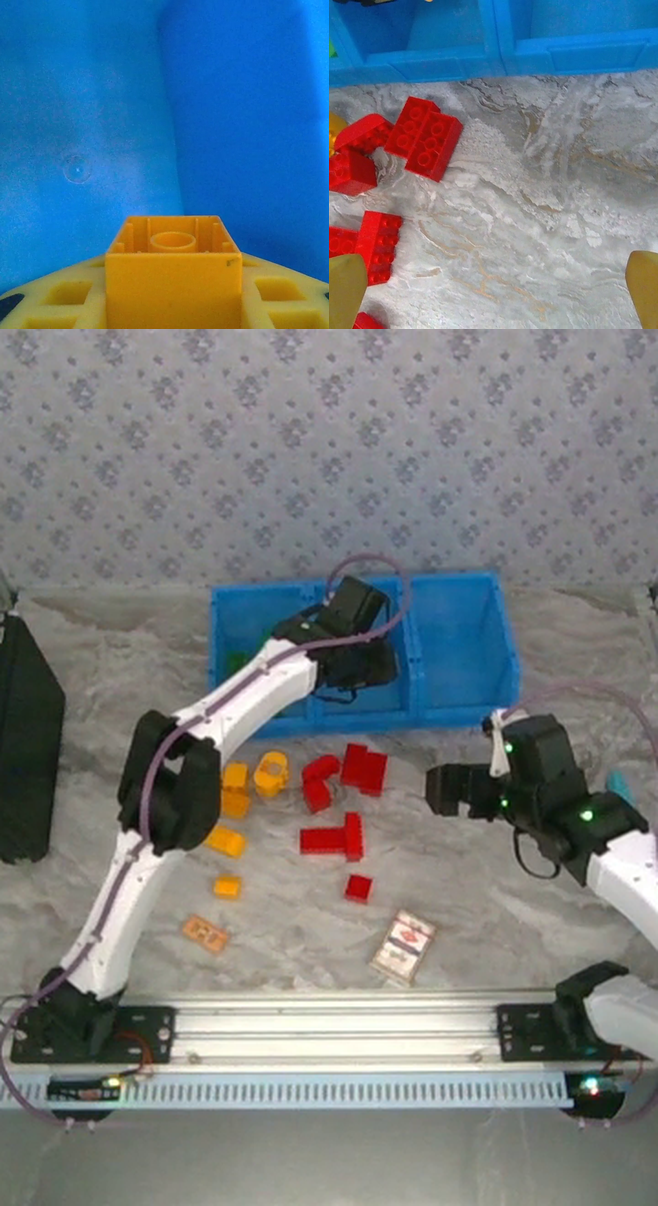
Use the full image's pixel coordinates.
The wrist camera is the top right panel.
- nearer item, the surface at (506, 175) vs the surface at (345, 116): the surface at (506, 175)
- the surface at (340, 66) → the surface at (373, 297) length: 23.3 centimeters
- range the surface at (628, 93) to the surface at (345, 116): 31.7 centimeters
